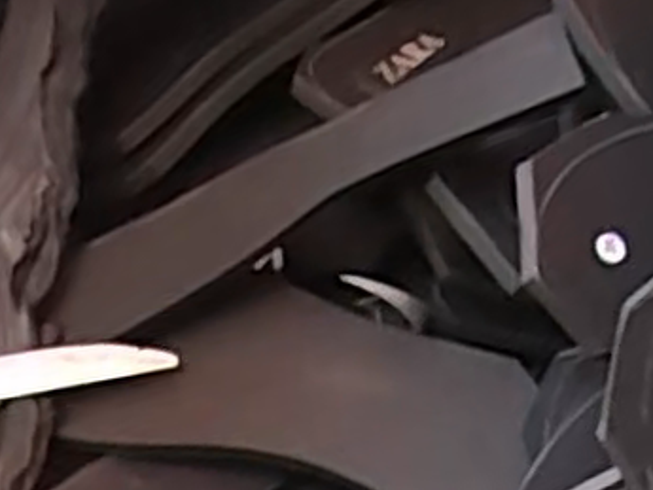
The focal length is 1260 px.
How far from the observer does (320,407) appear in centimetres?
51.4

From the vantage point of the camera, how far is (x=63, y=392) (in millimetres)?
529

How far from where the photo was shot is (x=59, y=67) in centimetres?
57.7

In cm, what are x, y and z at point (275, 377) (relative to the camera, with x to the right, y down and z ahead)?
(-2.1, 5.5, 52.5)

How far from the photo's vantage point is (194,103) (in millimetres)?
609

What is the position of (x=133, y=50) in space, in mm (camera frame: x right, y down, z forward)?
(-92, -93, 599)

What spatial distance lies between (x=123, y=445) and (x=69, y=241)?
0.101 metres

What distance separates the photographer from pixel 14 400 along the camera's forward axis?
1.735ft

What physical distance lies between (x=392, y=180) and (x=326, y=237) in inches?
1.63

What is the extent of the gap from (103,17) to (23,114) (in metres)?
0.059

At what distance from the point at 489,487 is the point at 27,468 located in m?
0.190

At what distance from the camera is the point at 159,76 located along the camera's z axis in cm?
60.6

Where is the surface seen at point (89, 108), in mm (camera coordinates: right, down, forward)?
(-111, -64, 586)

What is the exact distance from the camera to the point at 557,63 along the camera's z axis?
1.643 ft

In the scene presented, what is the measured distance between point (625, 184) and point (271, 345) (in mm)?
166

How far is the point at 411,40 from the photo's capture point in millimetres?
593

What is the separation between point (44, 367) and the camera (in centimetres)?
53.3
